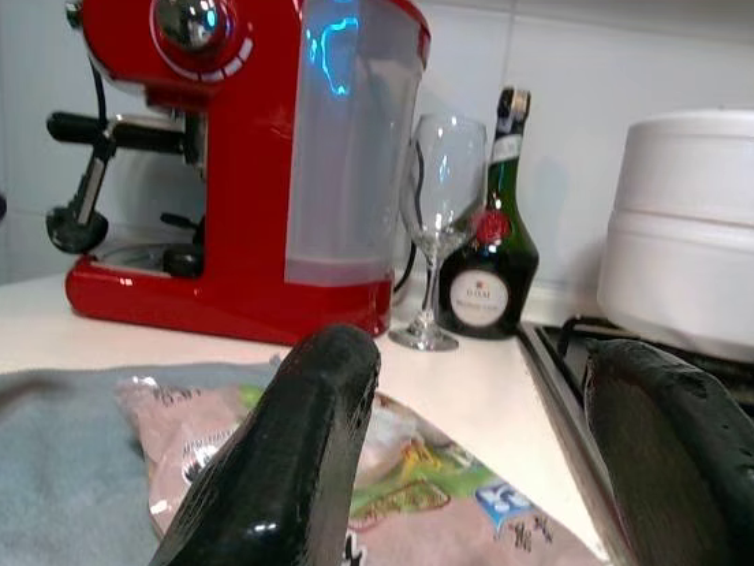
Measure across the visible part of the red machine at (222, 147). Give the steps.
Real size ≈ 34.0 cm
Opposite edges: (49, 123), (401, 172)
Size in the image = √((401 − 49)² + (172 − 123)²) = 355 px
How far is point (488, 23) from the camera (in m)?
0.61
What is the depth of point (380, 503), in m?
0.19
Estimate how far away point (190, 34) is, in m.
0.39
